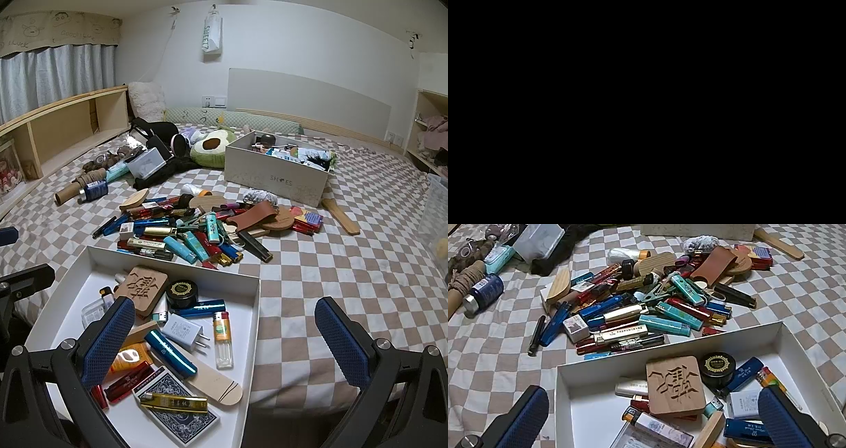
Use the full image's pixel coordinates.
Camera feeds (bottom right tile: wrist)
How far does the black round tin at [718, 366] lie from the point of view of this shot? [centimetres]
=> Roughly 30.1 centimetres.
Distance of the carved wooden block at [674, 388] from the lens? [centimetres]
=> Its depth is about 27.9 centimetres.
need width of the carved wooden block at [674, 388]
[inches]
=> 2.5 inches wide.
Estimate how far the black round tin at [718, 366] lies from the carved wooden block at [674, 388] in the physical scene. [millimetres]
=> Looks like 64 millimetres.
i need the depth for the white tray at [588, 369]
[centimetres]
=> Somewhere near 29.3 centimetres.
